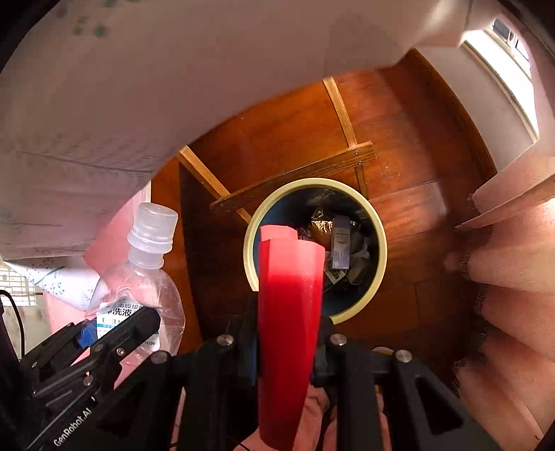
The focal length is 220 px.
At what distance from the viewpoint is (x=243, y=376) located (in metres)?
0.061

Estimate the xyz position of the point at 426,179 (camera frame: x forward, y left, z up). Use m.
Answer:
(0.471, -0.392, 0.131)

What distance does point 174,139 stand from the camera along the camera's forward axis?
9.4cm

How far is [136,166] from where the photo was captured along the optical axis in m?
0.103

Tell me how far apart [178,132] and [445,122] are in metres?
0.707

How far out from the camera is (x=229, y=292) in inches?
26.46

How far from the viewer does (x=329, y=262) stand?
1.448 ft

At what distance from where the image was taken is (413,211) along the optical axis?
47.8 centimetres

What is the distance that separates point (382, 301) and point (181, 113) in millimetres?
561

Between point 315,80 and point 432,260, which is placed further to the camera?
point 432,260

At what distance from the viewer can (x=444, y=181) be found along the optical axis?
0.446m

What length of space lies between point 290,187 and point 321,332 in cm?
28.6

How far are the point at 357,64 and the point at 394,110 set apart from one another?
624mm

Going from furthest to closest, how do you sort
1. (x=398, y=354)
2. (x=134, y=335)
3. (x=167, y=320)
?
1. (x=167, y=320)
2. (x=134, y=335)
3. (x=398, y=354)

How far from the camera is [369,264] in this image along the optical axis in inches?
16.56

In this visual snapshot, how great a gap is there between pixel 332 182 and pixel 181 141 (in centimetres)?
26.7

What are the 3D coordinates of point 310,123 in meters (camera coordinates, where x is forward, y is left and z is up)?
(0.636, -0.104, 0.325)

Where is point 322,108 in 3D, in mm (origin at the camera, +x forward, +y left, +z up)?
(626, -143, 383)

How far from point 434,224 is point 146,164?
58.8cm

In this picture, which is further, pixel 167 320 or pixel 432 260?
pixel 432 260

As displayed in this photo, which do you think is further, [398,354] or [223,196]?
[223,196]

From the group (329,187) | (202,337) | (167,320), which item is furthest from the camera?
(202,337)

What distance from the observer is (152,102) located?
6.5cm
